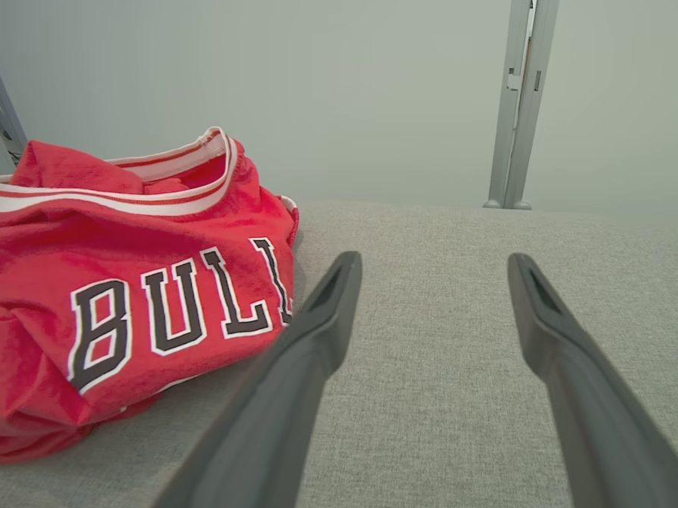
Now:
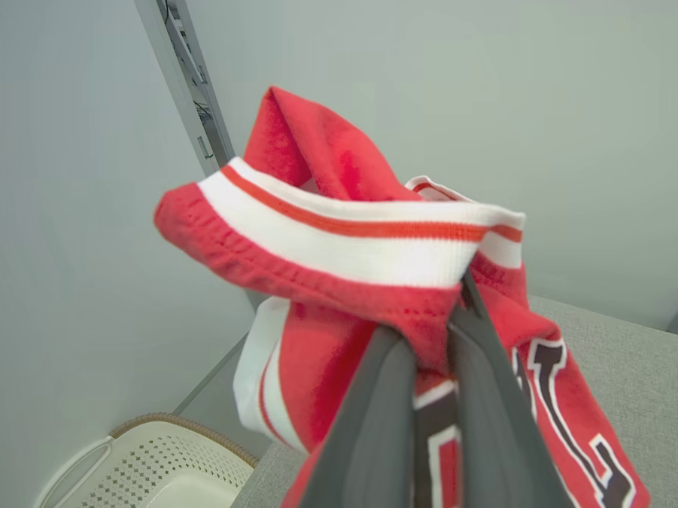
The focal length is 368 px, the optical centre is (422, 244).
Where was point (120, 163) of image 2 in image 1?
out of view
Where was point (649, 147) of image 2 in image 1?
[413, 95]
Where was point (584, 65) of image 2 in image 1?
[348, 34]
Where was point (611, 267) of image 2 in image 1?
[419, 206]
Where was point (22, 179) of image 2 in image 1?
out of view
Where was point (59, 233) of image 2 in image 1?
out of view
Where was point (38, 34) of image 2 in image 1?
out of view
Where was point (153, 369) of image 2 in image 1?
out of view
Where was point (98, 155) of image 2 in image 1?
out of view
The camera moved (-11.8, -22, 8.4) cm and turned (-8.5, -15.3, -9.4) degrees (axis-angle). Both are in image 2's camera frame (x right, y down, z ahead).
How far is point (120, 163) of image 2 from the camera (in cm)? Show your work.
Match in image 1: out of view, so can't triangulate
Depth by eye ≈ 43.3 cm
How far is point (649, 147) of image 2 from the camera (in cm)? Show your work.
Match in image 1: (413, 95)
Lens distortion: small
Corrected for the turn = (413, 95) rotated by (8.5, 15.3, 9.4) degrees = (549, 28)
Disparity in y = 28 - 147 = -119 px
Pixels from centre = 28 - 244 = -216 px
Depth = (focal length × move down - pixels from centre × move ahead) / disparity = (368 × (-22) - (-216) × 8.4) / (-119) = (-8096 - (-1814.4)) / (-119) = -6281.6 / (-119) = 52.8 cm
